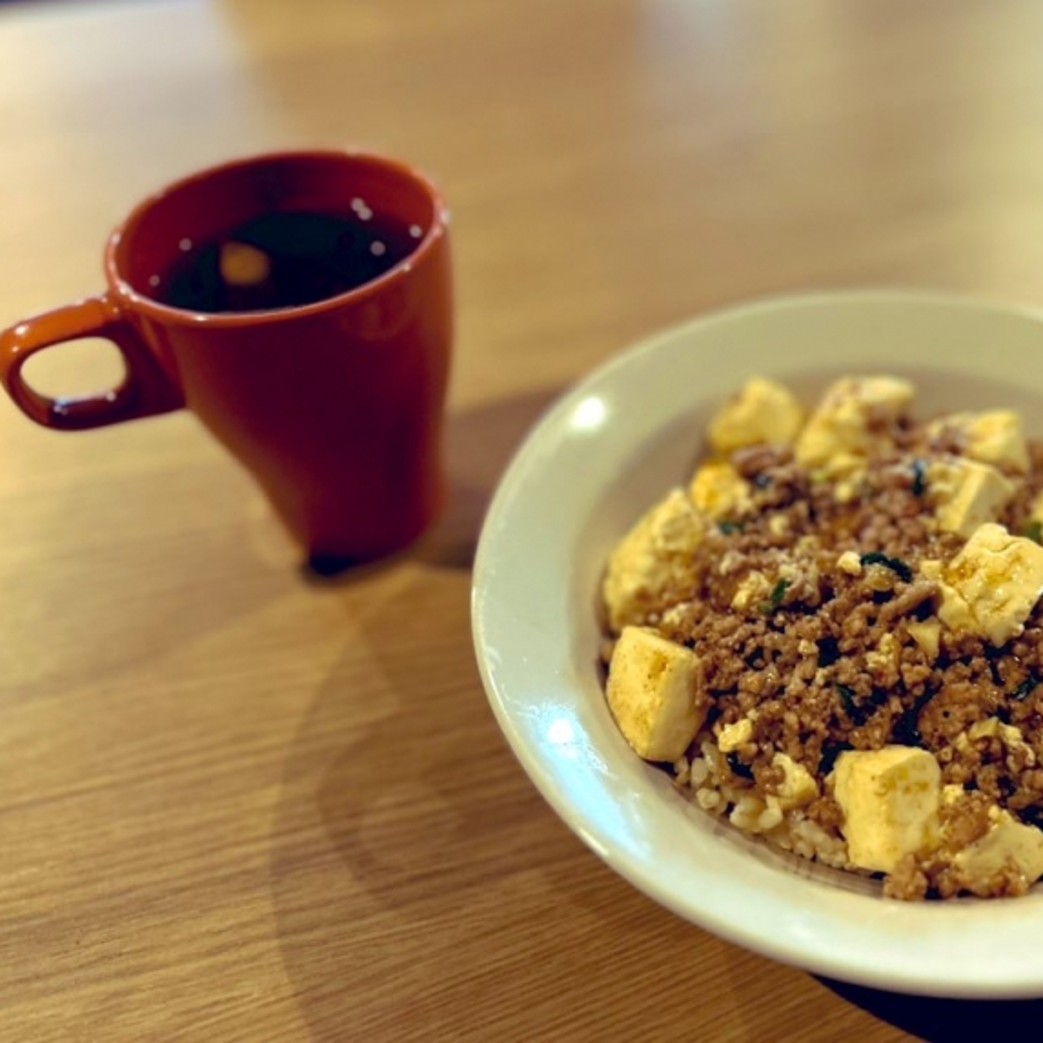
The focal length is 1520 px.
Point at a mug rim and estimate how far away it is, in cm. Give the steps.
Location: (288, 312)
Edges: (106, 275), (445, 206)
Apparent size = √((445 − 106)² + (275 − 206)²) = 346 px
True size ≈ 9.1 cm
Depth = focal length × true size / apparent size = 1520 × 9.1 / 346 = 40.0 cm
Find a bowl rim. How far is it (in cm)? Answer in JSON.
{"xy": [841, 960], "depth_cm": 31.9}
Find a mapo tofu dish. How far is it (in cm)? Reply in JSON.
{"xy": [918, 643], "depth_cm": 38.4}
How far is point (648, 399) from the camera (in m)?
0.461
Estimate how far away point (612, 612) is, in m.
0.419
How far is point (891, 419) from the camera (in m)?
0.461
